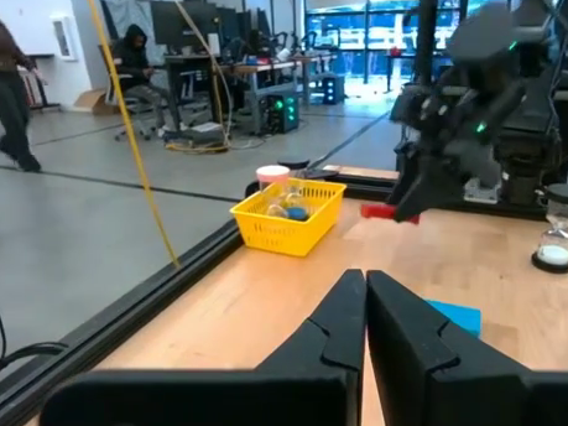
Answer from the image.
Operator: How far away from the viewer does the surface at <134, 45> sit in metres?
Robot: Roughly 4.31 meters.
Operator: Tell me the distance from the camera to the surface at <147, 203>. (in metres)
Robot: The camera is 2.99 meters from the surface at <147, 203>.
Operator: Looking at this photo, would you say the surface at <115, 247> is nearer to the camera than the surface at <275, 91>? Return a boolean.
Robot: true
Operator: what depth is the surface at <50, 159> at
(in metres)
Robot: About 4.28 meters.
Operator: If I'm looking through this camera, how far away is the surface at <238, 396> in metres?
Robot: I'd say 0.04 meters.
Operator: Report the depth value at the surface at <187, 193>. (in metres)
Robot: I'd say 3.12 meters.
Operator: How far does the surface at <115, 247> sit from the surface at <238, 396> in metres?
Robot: approx 2.54 meters
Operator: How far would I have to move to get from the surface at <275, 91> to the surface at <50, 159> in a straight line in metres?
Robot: Approximately 2.43 meters.
